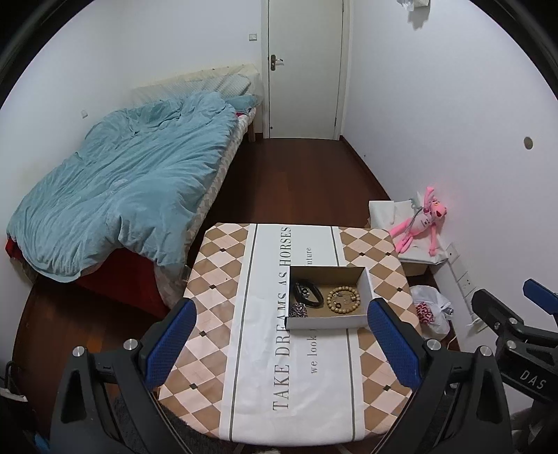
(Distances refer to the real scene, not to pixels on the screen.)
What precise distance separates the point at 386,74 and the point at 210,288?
1.772 m

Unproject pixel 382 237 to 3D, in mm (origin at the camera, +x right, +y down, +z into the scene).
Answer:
(319, -2, 616)

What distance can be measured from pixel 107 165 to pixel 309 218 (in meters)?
1.292

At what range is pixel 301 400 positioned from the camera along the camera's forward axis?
12.33 inches

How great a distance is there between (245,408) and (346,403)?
190 millimetres

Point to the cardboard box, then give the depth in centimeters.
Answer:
(326, 321), 38.4 centimeters

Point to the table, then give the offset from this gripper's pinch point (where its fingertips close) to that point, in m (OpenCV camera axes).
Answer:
(216, 304), offset (-0.147, 0.117, 0.327)

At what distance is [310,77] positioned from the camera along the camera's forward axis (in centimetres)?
185.6

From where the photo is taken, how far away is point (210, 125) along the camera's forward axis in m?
1.043

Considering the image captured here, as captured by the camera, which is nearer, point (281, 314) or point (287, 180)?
point (281, 314)

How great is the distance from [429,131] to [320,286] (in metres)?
1.059

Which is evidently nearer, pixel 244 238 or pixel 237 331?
pixel 237 331

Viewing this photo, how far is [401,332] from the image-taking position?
0.248 ft

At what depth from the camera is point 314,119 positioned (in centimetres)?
225.5

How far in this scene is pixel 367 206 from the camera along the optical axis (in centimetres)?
148.6

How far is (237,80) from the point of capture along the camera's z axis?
1.748 metres

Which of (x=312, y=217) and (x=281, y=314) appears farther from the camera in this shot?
(x=312, y=217)

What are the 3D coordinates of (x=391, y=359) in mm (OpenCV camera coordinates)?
(51, 56, 77)

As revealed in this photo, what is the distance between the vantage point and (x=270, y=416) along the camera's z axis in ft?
0.950
